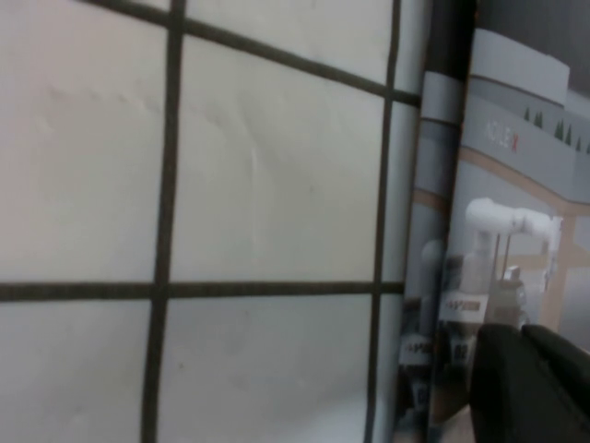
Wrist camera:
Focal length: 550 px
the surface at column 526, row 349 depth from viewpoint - 9.9 cm
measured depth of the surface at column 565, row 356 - 9.6 cm
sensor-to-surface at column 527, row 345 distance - 10.1 cm
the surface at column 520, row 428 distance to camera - 7.5 cm
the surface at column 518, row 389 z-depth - 8.5 cm
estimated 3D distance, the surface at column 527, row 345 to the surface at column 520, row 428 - 2.9 cm
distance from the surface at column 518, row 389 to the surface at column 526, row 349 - 1.6 cm
